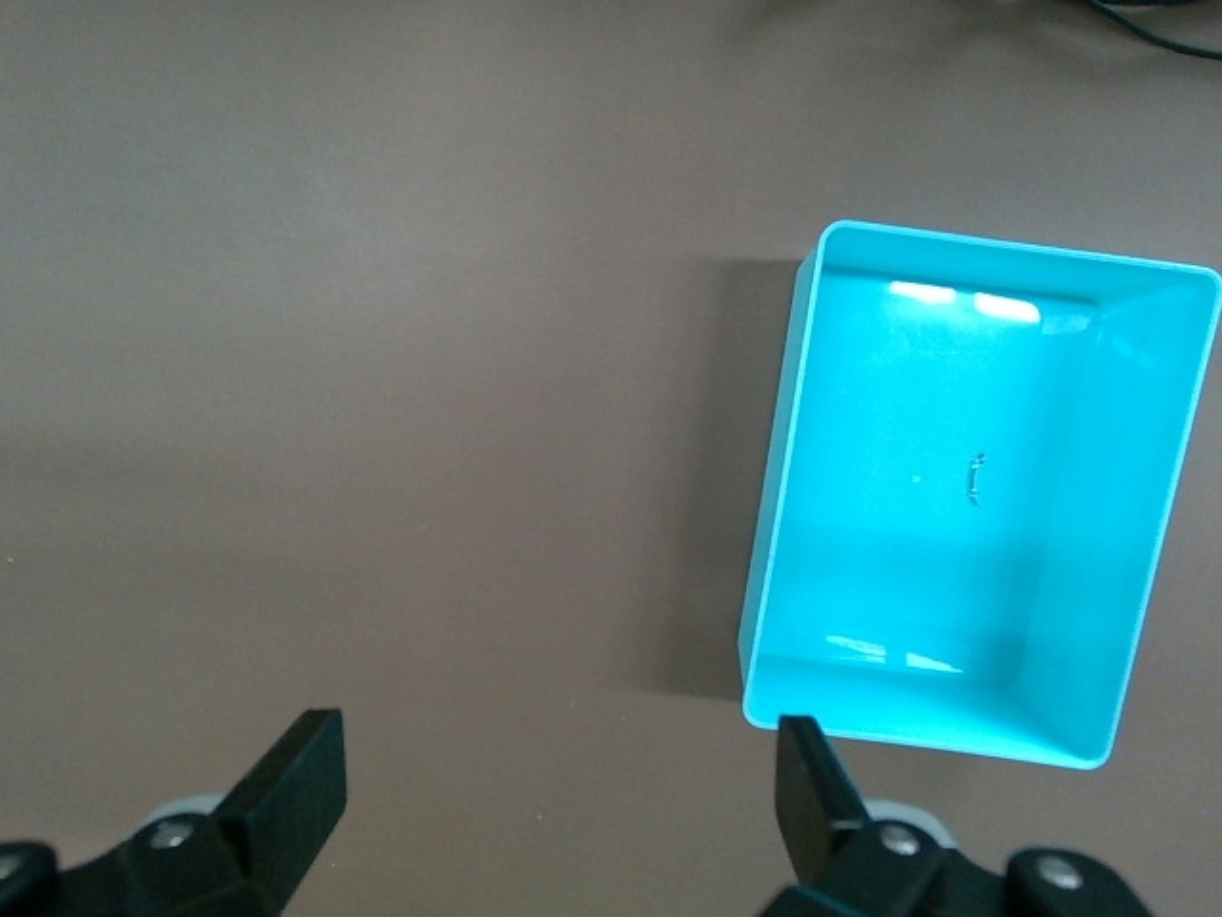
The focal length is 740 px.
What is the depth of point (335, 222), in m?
0.539
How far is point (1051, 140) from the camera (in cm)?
51.9
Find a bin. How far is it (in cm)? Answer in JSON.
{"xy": [774, 497], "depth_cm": 48.4}
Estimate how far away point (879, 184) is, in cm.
52.6
